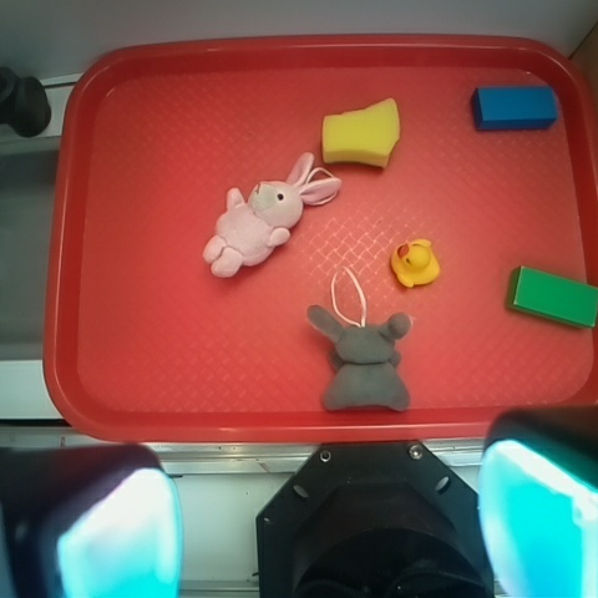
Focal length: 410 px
Prompt: Judging by the image, how wide do you think the yellow duck at pixel <414, 263> is in centimetres?
Response: 2.9 cm.

Prompt: How far is the blue block at pixel <516, 109> located from the red tray at pixel <143, 349> in centimetres?
Response: 32.9 cm.

Prompt: Work out how far the grey plush bunny at pixel <364, 361> is from the green block at pixel <553, 295>. [centimetres]
Response: 14.3 cm.

Prompt: Wider than 1 cm? I mean the blue block at pixel <516, 109>.
Response: Yes.

Prompt: Next: overall length of the pale-yellow sponge wedge at pixel <361, 133>. [centimetres]
Response: 5.3 cm.

